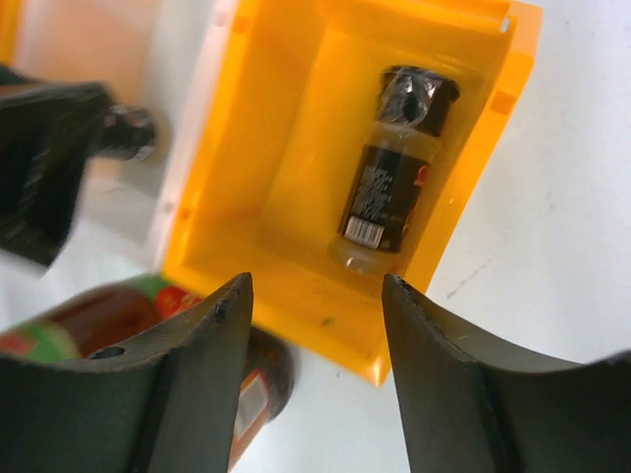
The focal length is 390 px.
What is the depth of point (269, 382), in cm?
22.9
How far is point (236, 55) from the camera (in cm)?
16.7
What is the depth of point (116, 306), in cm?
17.6
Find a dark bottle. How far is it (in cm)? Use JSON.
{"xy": [417, 98], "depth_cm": 18.1}
